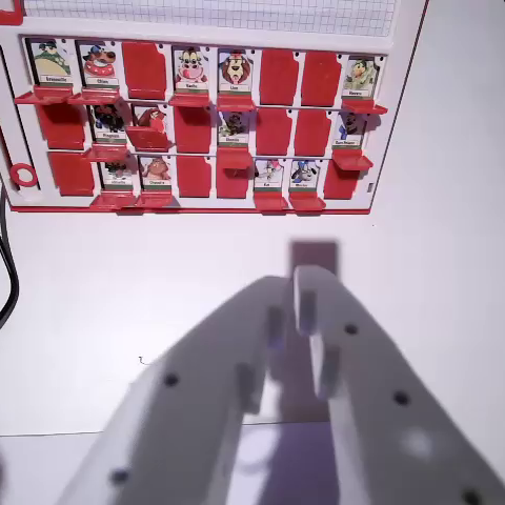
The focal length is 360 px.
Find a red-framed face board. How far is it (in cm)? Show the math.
Position in the image: (110, 116)
Edge pixels: (187, 26), (187, 210)
Apparent span = 210 - 26 = 184 px
True span: about 13.9 cm
Depth = focal length * true span / apparent span = 360 * 13.9 / 184 = 27.2 cm
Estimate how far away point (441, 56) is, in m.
0.387
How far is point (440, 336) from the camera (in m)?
0.323
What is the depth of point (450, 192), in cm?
35.5
